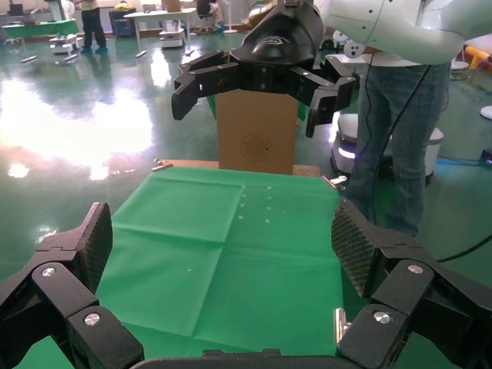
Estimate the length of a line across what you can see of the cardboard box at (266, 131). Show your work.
True size ≈ 36.6 cm
Opposite edges: (217, 127), (295, 134)
Size in pixels = √((295 − 217)² + (134 − 127)²) = 78 px
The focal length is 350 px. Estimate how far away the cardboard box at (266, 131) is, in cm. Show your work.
Distance = focal length × true size / size in pixels = 350 × 36.6 / 78 = 164.2 cm
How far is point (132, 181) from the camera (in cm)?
242.9
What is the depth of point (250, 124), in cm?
159.9
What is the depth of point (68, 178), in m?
2.462
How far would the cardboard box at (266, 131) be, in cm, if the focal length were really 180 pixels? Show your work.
Distance = focal length × true size / size in pixels = 180 × 36.6 / 78 = 84.5 cm
